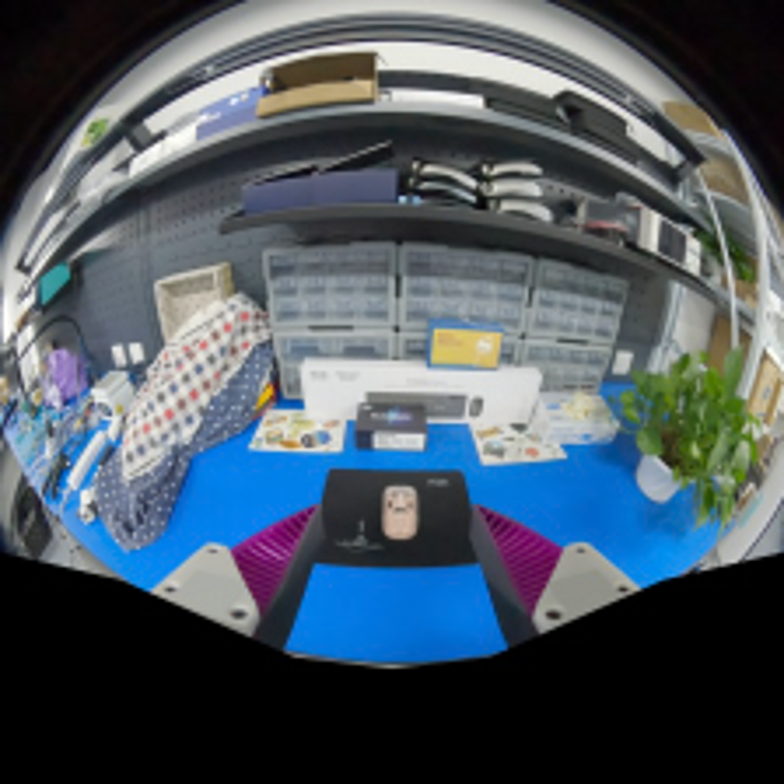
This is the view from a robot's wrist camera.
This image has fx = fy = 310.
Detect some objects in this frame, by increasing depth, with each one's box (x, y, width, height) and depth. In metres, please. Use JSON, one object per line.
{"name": "dark blue box", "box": [242, 168, 157, 46], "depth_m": 0.432}
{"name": "polka dot cloth", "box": [122, 294, 148, 186], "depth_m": 0.524}
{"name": "yellow and blue box", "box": [427, 318, 77, 53], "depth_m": 0.603}
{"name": "clear plastic container", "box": [262, 242, 134, 87], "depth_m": 0.617}
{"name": "small dark box", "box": [354, 402, 73, 50], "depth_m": 0.621}
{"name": "illustrated paper card", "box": [472, 424, 95, 42], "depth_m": 0.648}
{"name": "illustrated paper card", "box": [248, 410, 98, 45], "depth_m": 0.672}
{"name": "clear plastic container", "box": [396, 332, 126, 32], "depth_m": 0.677}
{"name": "clear plastic container", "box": [518, 340, 94, 52], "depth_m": 0.693}
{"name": "white woven basket", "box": [154, 262, 80, 81], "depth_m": 0.756}

